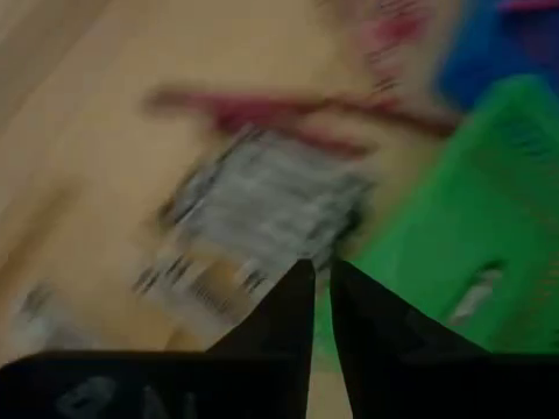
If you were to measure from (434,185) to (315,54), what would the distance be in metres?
0.106

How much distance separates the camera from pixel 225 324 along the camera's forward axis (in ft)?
0.590

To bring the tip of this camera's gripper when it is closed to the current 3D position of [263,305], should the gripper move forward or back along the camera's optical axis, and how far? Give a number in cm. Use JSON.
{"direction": "back", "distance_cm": 3.4}

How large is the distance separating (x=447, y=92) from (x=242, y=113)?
0.122 metres

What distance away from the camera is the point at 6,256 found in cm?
16.7

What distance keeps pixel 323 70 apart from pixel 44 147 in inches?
5.75

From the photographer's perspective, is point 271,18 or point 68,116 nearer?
point 68,116

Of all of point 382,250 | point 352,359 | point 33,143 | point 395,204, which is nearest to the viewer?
point 352,359

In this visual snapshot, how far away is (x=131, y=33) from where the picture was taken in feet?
0.631

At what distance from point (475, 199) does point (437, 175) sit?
0.248 ft

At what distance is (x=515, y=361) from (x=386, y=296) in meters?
0.045

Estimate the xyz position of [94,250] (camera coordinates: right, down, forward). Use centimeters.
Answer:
(-8.4, 1.9, 17.4)

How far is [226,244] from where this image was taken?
181 mm

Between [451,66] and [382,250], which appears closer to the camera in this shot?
[382,250]

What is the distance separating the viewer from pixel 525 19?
241 millimetres

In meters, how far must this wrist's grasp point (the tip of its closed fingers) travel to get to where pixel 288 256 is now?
0.077

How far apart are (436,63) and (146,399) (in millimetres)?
246

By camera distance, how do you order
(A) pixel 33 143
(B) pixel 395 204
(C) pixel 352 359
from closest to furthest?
(C) pixel 352 359, (A) pixel 33 143, (B) pixel 395 204

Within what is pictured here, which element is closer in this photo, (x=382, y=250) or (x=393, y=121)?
(x=382, y=250)

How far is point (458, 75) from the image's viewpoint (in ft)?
0.674

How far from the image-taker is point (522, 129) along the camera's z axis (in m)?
0.182

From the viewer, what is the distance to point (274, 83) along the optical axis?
20.4 cm

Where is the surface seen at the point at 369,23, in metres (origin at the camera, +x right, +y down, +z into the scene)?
(0.052, -0.107, 0.216)

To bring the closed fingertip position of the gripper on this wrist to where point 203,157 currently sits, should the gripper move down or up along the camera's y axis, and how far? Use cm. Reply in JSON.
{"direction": "up", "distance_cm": 4.6}

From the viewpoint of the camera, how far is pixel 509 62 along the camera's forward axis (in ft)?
0.576

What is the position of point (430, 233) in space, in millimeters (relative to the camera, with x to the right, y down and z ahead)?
(84, 13, 207)

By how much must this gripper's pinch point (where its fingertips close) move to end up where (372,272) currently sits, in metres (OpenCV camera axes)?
(0.025, 0.006, 0.044)
